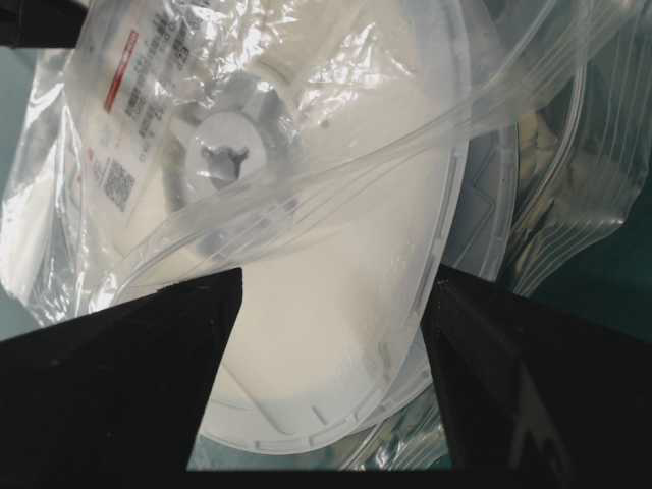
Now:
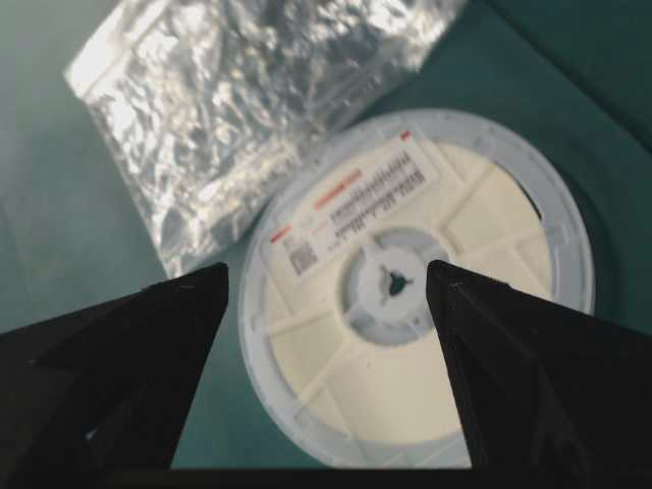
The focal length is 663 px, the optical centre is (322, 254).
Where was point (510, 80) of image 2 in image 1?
out of view
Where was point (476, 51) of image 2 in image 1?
out of view
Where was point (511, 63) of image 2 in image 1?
out of view
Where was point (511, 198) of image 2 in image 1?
out of view
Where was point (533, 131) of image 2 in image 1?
out of view
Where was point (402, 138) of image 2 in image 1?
out of view
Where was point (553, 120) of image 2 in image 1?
out of view
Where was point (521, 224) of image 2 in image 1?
out of view
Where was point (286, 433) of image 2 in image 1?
out of view
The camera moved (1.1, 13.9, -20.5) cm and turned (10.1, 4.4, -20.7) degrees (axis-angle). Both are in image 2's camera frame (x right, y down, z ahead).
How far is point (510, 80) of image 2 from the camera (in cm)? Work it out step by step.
Same point in image 1: out of view, so can't triangulate
Depth ≈ 32.5 cm
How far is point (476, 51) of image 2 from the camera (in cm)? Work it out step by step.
Same point in image 1: out of view, so can't triangulate
Depth ≈ 33.8 cm
